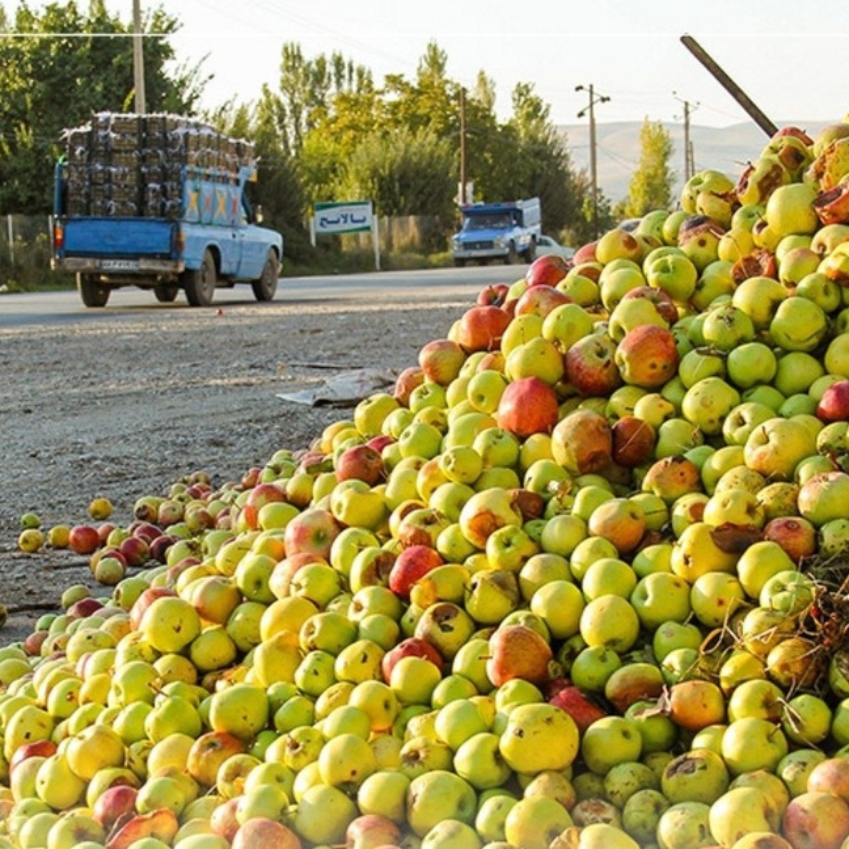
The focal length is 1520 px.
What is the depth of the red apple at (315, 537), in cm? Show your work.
Edge pixels: (284, 532), (339, 532)
Actual size: about 12.1 cm
Size in pixels = 339 - 284 = 55 px
Distance from the camera = focal length * actual size / size in pixels = 1520 * 12.1 / 55 = 334.4 cm
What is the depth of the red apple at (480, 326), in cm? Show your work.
Edge pixels: (452, 327), (507, 327)
Actual size: about 13.8 cm
Size in pixels = 507 - 452 = 55 px
Distance from the camera = focal length * actual size / size in pixels = 1520 * 13.8 / 55 = 381.4 cm
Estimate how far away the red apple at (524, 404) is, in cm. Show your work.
Edge pixels: (497, 409), (559, 409)
Actual size: about 13.8 cm
Size in pixels = 559 - 497 = 62 px
Distance from the camera = focal length * actual size / size in pixels = 1520 * 13.8 / 62 = 338.3 cm
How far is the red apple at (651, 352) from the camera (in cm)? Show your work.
Edge pixels: (615, 356), (679, 356)
Actual size: about 14.1 cm
Size in pixels = 679 - 615 = 64 px
Distance from the camera = focal length * actual size / size in pixels = 1520 * 14.1 / 64 = 334.9 cm
